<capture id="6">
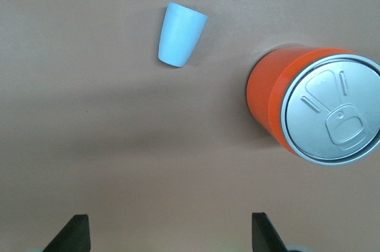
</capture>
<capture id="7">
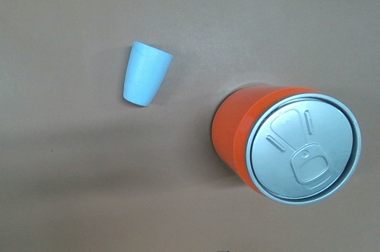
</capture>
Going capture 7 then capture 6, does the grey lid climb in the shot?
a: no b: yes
b

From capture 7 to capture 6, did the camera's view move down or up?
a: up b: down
b

